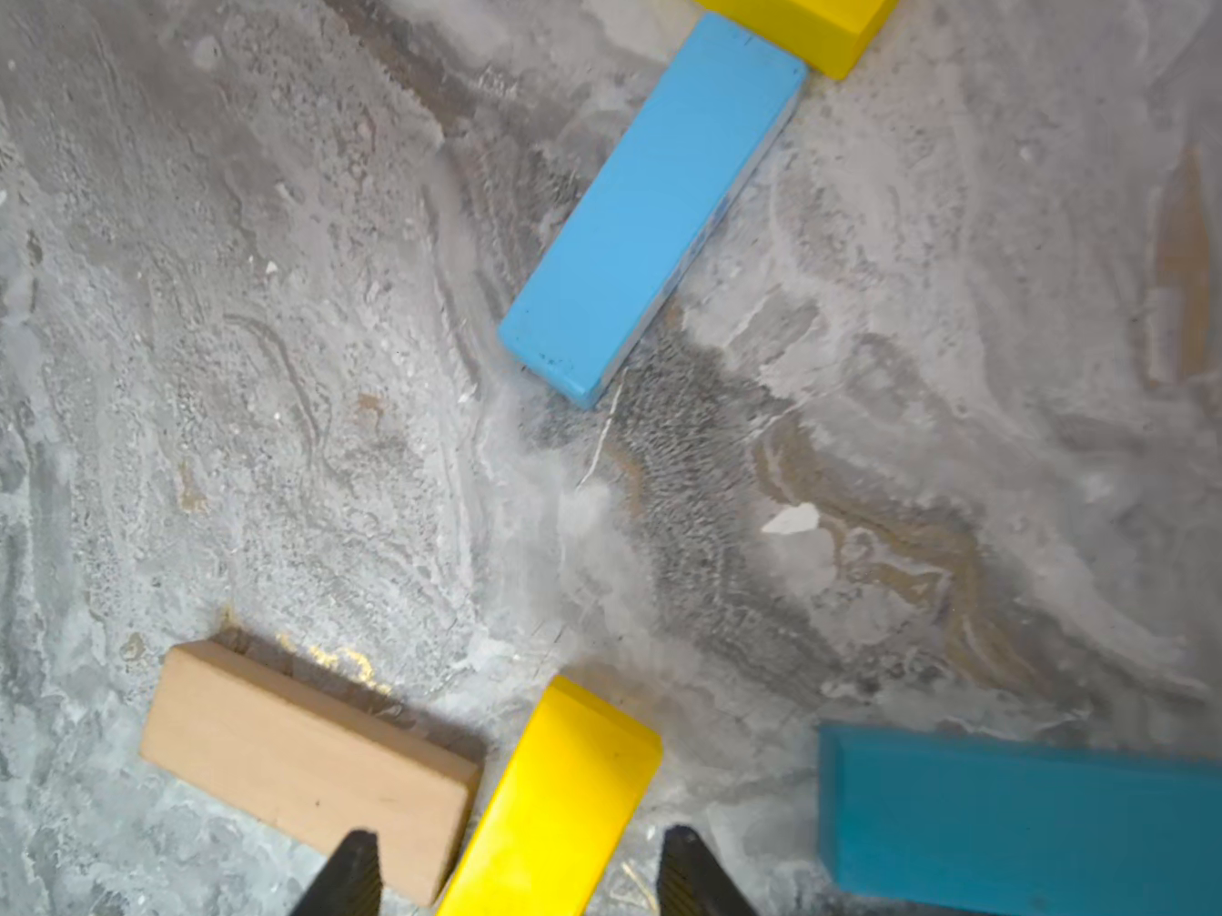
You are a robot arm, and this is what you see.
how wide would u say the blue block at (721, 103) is 1.2 inches
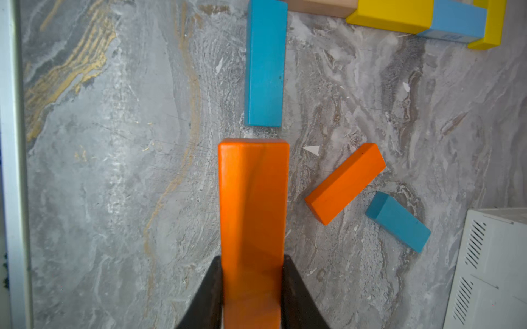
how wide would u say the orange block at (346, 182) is 1.3 inches
